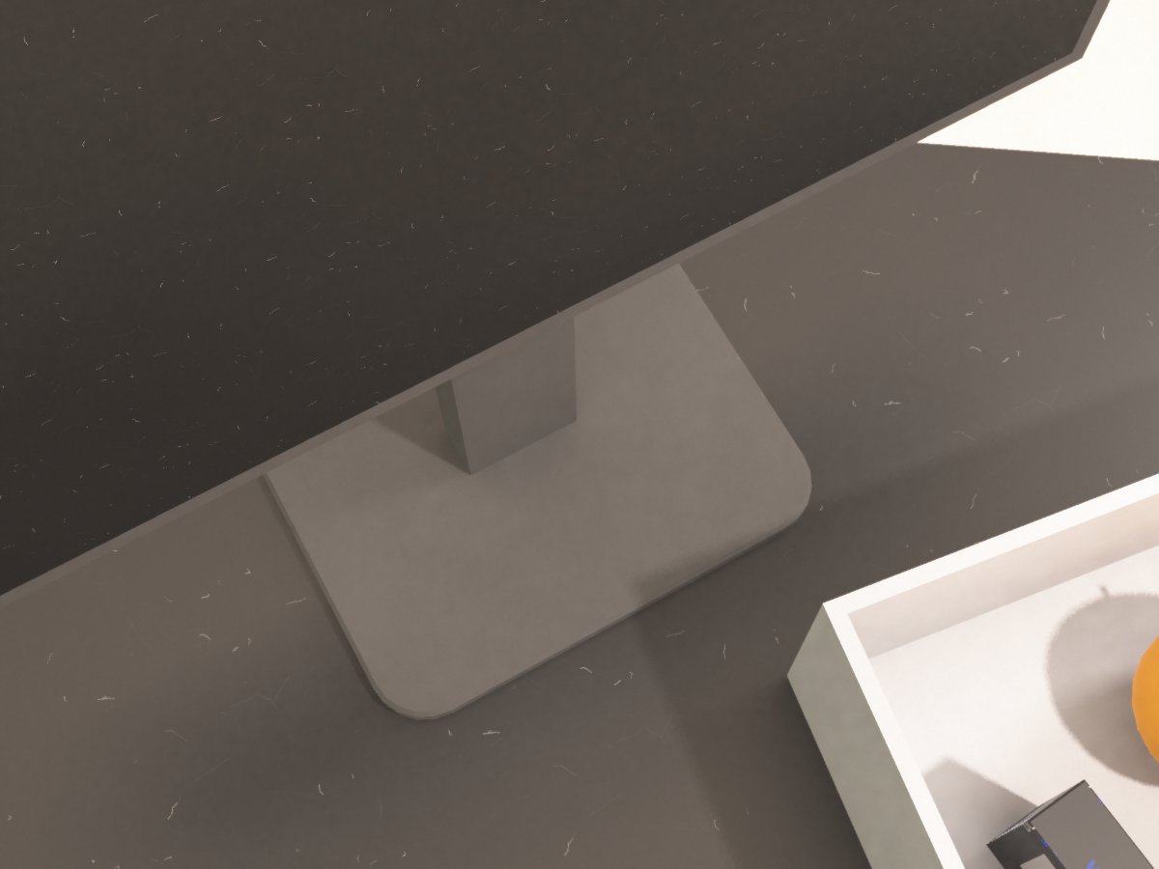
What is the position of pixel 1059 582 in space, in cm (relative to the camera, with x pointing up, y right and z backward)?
(-6.6, 21.3, -72.7)

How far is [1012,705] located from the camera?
712mm

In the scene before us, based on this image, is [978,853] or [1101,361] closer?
[978,853]

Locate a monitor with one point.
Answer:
(420, 248)

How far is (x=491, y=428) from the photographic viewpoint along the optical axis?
707 mm

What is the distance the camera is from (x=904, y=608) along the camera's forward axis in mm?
643

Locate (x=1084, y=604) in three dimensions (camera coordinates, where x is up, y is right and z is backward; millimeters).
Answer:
(-76, 224, -728)

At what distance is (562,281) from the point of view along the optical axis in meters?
0.591

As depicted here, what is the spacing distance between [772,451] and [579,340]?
0.342ft

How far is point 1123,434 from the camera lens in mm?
761

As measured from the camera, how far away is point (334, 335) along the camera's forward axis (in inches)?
21.10

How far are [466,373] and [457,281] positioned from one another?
99 millimetres

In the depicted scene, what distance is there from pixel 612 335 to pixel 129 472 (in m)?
0.285

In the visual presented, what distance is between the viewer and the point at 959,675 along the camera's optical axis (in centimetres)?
71.7

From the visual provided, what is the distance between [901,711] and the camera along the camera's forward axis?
71.2cm

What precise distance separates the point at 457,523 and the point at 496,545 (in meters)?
0.021

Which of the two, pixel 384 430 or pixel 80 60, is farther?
pixel 384 430

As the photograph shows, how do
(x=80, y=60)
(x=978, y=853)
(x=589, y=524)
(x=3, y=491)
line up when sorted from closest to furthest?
(x=80, y=60) < (x=3, y=491) < (x=978, y=853) < (x=589, y=524)
